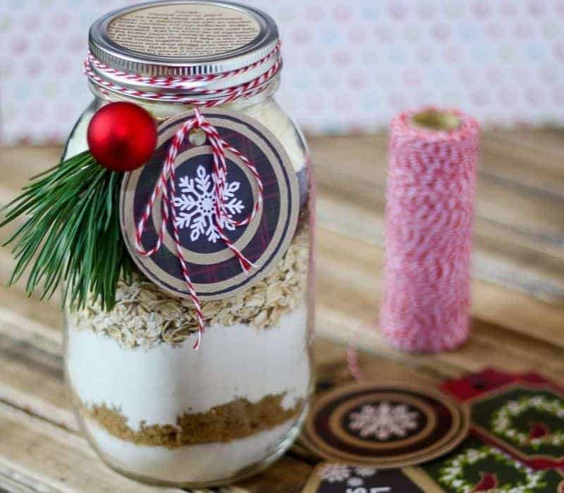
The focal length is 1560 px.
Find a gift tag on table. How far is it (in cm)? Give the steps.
Location: (384, 425)
Edge pixels: (304, 427), (467, 422)
Size in pixels = sqrt((467 - 304)**2 + (427 - 422)**2) = 163 px
Actual size ~ 7.1 cm
Distance from the camera = focal length * actual size / size in pixels = 1560 * 7.1 / 163 = 68.0 cm
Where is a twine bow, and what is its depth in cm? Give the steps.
Location: (198, 122)
Edge pixels: (183, 75), (198, 346)
Size in pixels = sqrt((198 - 183)**2 + (346 - 75)**2) = 271 px
Actual size ~ 10.0 cm
Distance from the camera = focal length * actual size / size in pixels = 1560 * 10.0 / 271 = 57.6 cm
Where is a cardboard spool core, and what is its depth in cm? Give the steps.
Location: (436, 120)
Edge pixels: (411, 118), (460, 122)
Size in pixels = sqrt((460 - 411)**2 + (122 - 118)**2) = 49 px
Actual size ~ 2.2 cm
Distance from the camera = focal length * actual size / size in pixels = 1560 * 2.2 / 49 = 70.0 cm
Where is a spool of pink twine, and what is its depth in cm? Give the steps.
Location: (428, 229)
Edge pixels: (422, 351), (435, 110)
Size in pixels = sqrt((435 - 422)**2 + (351 - 110)**2) = 241 px
Actual size ~ 11.0 cm
Distance from the camera = focal length * actual size / size in pixels = 1560 * 11.0 / 241 = 71.2 cm
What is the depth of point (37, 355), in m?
0.724
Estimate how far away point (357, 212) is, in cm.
83.1
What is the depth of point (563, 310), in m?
0.751
